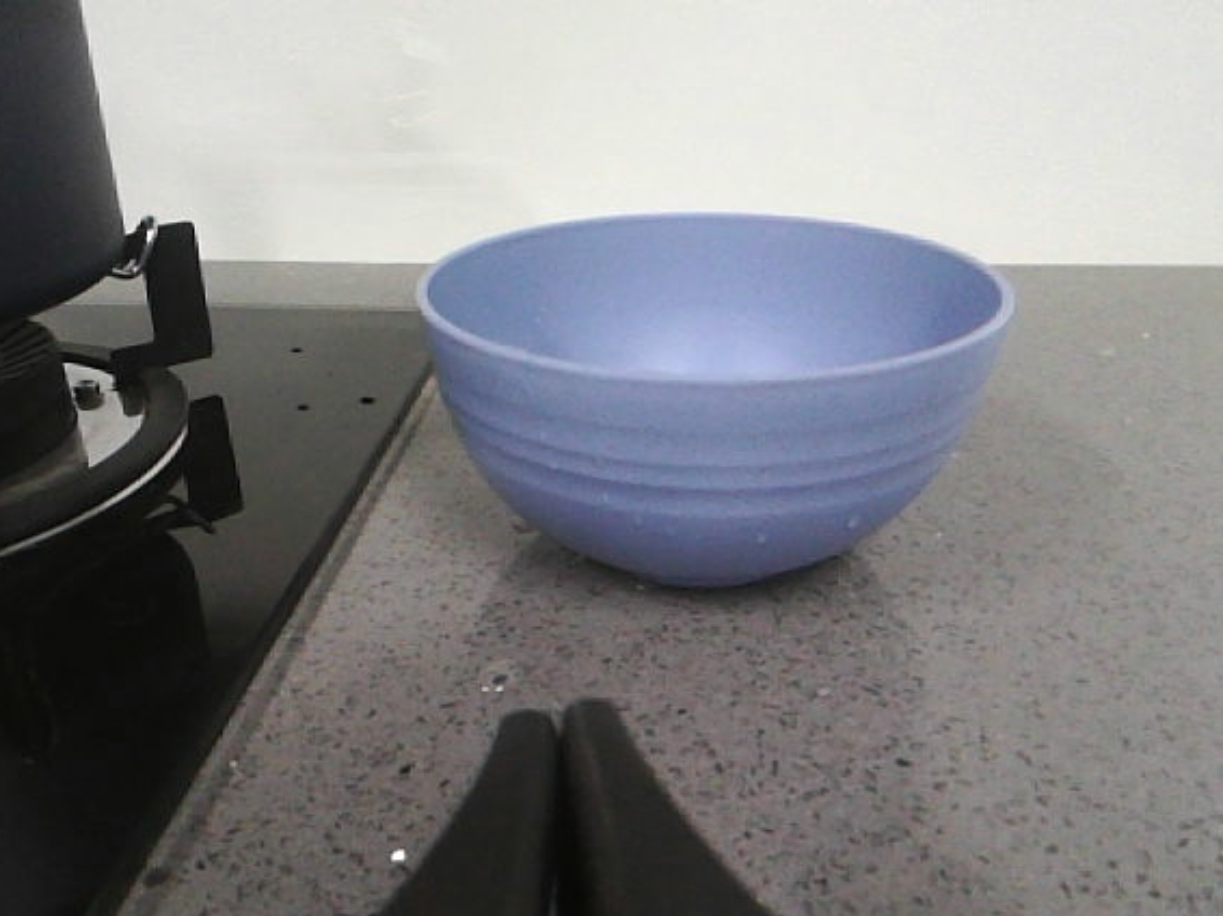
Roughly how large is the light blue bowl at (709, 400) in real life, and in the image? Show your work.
Actual size: about 12.5 cm
Opposite edges: (444, 399), (979, 399)
Size in the image = 979 - 444 = 535 px
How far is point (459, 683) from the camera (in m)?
0.246
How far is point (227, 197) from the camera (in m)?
0.578
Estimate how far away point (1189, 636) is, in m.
0.257
